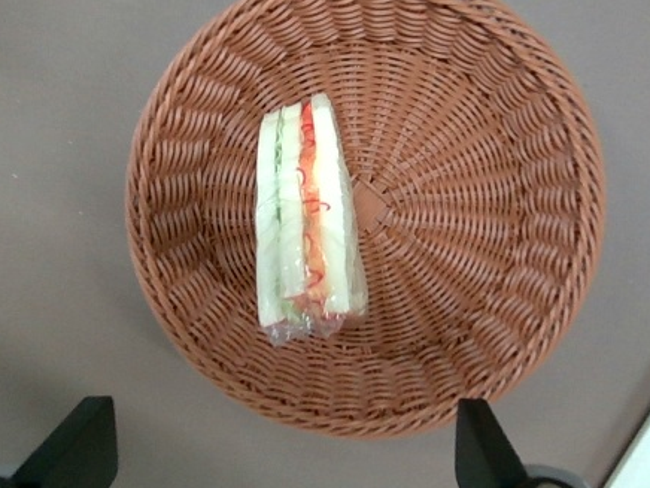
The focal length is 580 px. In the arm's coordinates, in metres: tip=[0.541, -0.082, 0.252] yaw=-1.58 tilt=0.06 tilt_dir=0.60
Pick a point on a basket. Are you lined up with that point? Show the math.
Basket: pixel (494, 124)
Spot straight below the gripper: (315, 295)
Error right in the image ≈ 0.114 m
Error up in the image ≈ 0.087 m
Image right, in the arm's axes = (cos(yaw), sin(yaw)) = (cos(-1.58), sin(-1.58)) = (-0.009, -1.000)
Image up, in the arm's axes = (-sin(yaw), cos(yaw)) = (1.000, -0.009)
Move = error right * image right + error up * image up = 0.114 * (-0.009, -1.000) + 0.087 * (1.000, -0.009) = (0.086, -0.115) m
Goal = tip + move = (0.541, -0.082) + (0.086, -0.115) = (0.627, -0.197) m
Length of the move = sqrt(0.086^2 + (-0.115)^2) = 0.144 m
Lined up (within 0.02 m)? 0.144 >= 0.02, so no
